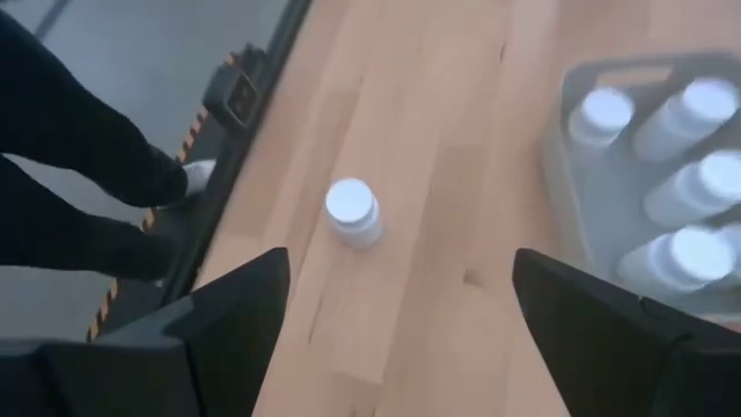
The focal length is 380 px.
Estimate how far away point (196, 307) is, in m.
0.072
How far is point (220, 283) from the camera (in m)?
0.084
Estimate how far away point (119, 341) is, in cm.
6.0
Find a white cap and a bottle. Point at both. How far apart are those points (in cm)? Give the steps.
White cap: at (349, 202), depth ≈ 28.5 cm
Bottle: at (698, 109), depth ≈ 27.5 cm
Offset across the image ≈ 26.8 cm
Depth offset = 28.5 - 27.5 = 1.0 cm
Straight-line distance = √(offset across the image² + depth offset²) = √(26.8² + 1.0²) = 26.8 cm
